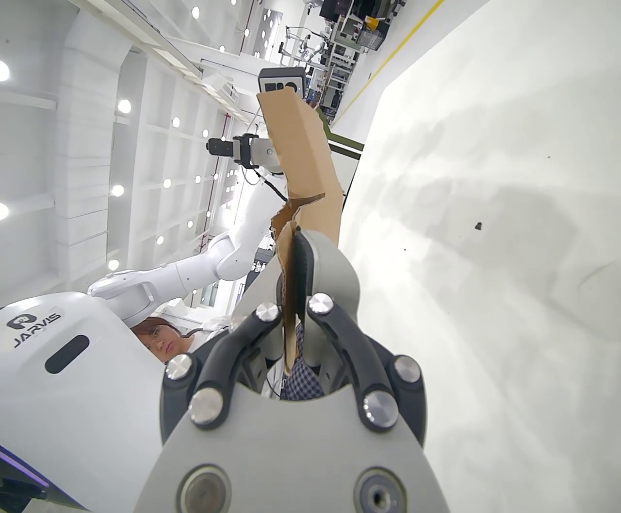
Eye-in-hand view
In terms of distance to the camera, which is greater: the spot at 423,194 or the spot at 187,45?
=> The spot at 187,45.
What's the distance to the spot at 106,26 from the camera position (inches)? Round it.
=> 117 in.
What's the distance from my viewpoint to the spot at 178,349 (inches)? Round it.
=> 36 in.
